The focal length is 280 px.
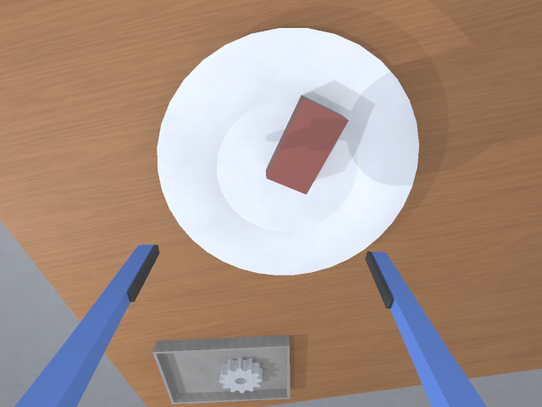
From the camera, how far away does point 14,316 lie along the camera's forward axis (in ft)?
4.317

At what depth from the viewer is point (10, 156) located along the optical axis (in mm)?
233

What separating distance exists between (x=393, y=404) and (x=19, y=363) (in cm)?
214.9

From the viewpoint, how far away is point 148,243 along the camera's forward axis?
0.912ft

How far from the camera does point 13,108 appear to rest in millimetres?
215

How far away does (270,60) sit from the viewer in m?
0.193

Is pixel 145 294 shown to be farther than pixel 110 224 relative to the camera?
Yes

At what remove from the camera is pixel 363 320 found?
1.113 ft

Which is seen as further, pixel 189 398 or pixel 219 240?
pixel 189 398

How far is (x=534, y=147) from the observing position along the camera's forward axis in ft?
0.789

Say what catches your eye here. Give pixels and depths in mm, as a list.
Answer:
- block (305,145): 210 mm
- tray (206,367): 371 mm
- gear (240,375): 357 mm
- plate (246,131): 224 mm

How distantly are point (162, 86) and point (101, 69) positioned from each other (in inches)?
1.69

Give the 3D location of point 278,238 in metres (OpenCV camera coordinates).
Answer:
(0.007, 0.034, 0.271)

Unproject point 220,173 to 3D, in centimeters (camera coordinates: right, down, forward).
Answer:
(-4.3, -2.6, 24.0)

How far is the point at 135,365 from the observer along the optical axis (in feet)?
1.217

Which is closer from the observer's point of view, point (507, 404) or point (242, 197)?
point (242, 197)

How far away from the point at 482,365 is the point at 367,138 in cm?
38.6

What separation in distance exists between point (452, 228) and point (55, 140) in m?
0.364
